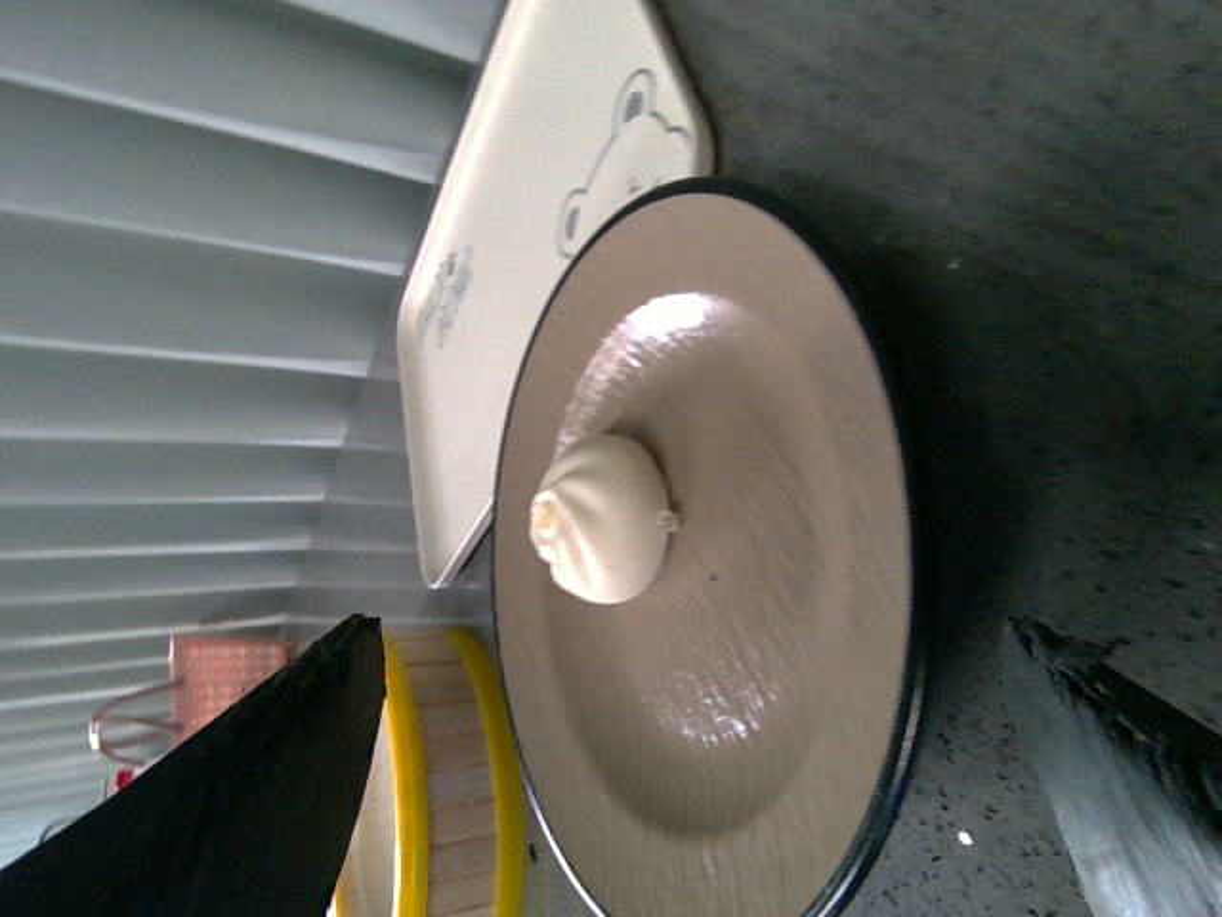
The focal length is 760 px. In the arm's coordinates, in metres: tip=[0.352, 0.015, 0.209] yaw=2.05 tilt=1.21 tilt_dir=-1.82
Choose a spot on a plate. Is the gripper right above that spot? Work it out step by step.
Plate: pixel (715, 725)
Spot straight below the gripper: (1140, 625)
Gap right in the picture ≈ -0.116 m
Gap up in the picture ≈ -0.037 m
Picture right, in the arm's axes = (cos(yaw), sin(yaw)) = (cos(2.05), sin(2.05)) = (-0.461, 0.887)
Picture up, in the arm's axes = (-sin(yaw), cos(yaw)) = (-0.887, -0.461)
Move = gap right × picture right + gap up × picture up = -0.116 × (-0.461, 0.887) + (-0.037) × (-0.887, -0.461) = (0.086, -0.086) m
Target = tip + move = (0.352, 0.015) + (0.086, -0.086) = (0.438, -0.071) m
Distance to move = √(0.086² + (-0.086)²) = 0.122 m
Lined up (within 0.02 m)? 0.122 ≥ 0.02, so no
